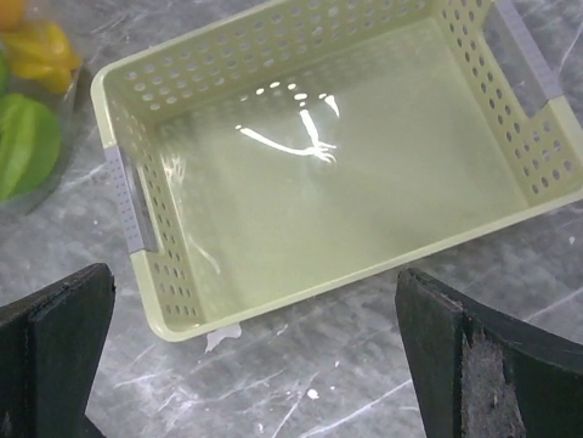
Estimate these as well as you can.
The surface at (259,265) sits 15.1 inches from the camera.
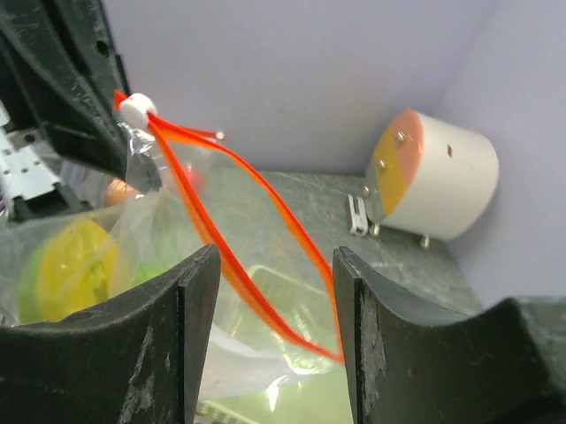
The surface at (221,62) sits 25.7 inches from the camera.
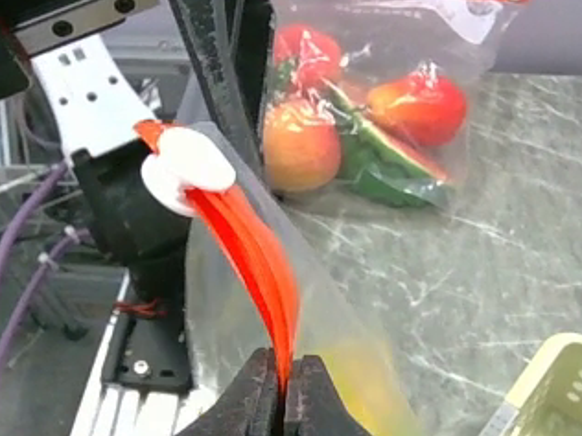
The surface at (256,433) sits 3.9 inches from the camera.
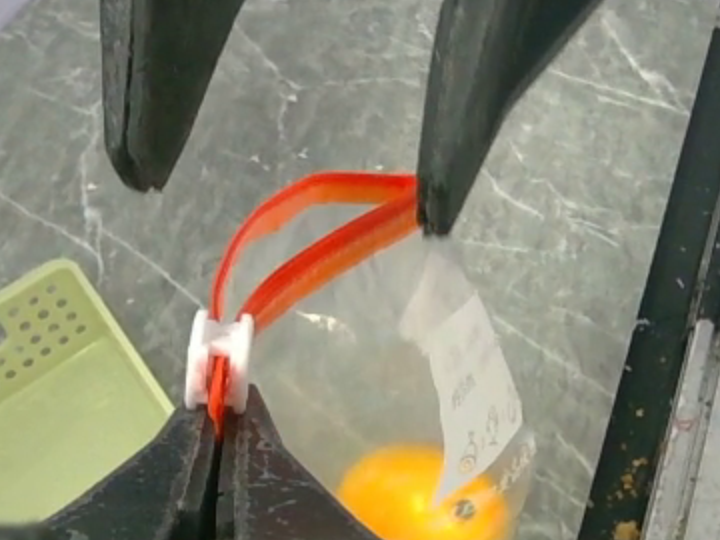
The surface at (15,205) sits 26.2 inches from the camera.
